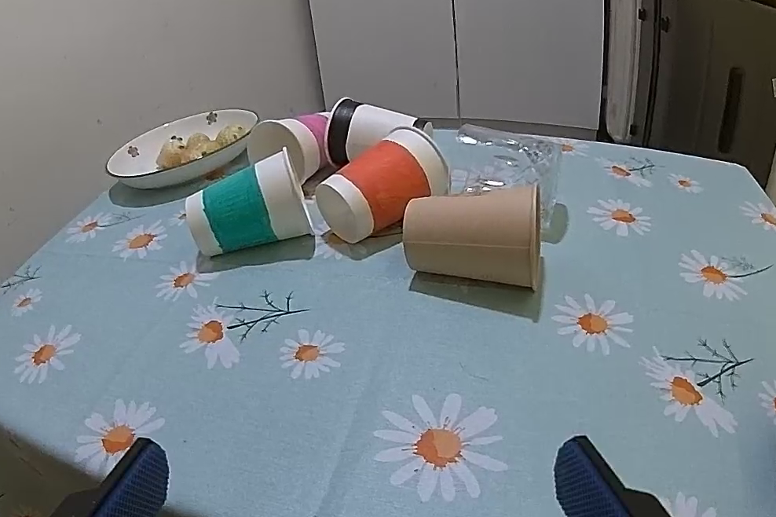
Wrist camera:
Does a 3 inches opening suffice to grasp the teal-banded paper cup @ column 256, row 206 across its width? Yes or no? yes
